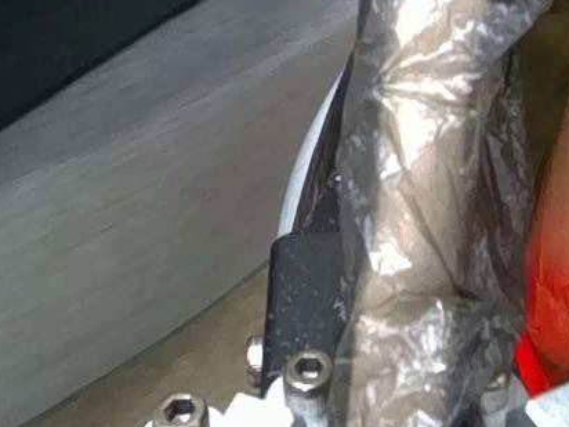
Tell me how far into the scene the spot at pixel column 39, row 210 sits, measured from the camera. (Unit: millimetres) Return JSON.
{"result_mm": 335}

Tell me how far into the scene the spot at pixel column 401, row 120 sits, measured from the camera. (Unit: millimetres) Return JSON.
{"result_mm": 99}

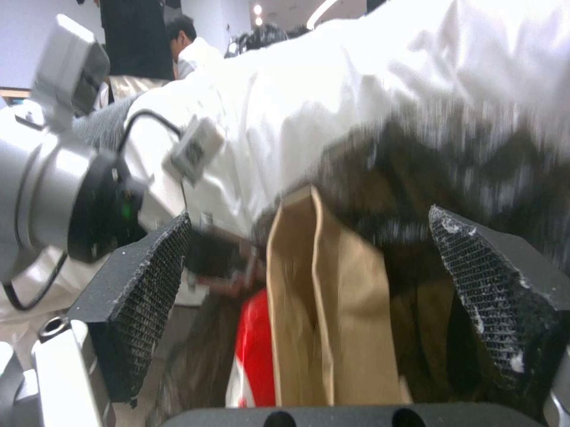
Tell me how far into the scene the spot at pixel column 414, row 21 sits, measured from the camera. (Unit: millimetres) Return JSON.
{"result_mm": 297}

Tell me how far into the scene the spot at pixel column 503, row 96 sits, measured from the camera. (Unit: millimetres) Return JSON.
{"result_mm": 265}

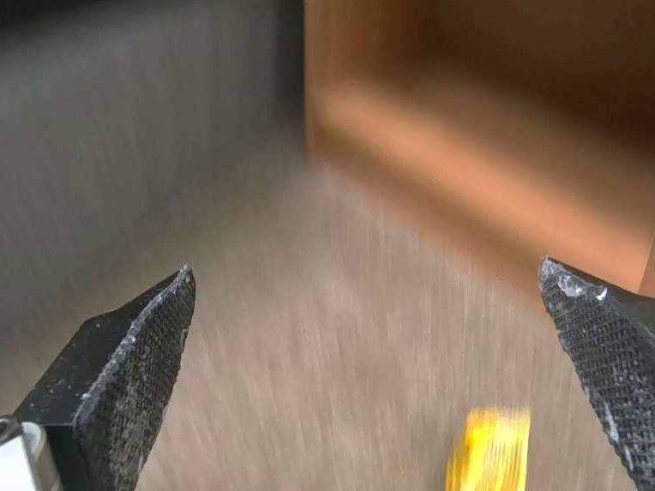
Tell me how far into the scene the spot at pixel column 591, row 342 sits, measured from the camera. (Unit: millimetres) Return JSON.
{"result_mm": 95}

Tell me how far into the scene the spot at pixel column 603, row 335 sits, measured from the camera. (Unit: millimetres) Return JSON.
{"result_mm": 91}

